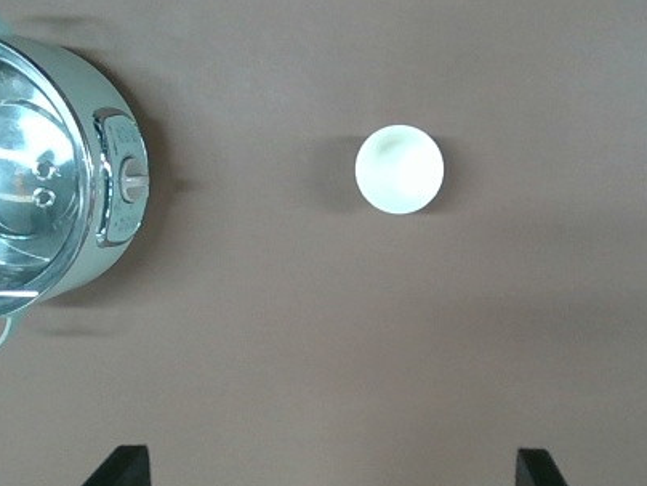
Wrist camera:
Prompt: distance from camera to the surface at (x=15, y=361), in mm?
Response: Approximately 697mm.

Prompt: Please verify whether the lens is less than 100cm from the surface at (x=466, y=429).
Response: Yes.

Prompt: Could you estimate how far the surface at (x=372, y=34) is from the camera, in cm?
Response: Approximately 60cm.

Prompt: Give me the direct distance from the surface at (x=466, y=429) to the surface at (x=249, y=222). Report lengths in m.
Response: Approximately 0.32m.

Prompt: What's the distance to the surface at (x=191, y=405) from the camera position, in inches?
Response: Approximately 27in.

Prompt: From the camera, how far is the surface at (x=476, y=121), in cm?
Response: Approximately 61cm.

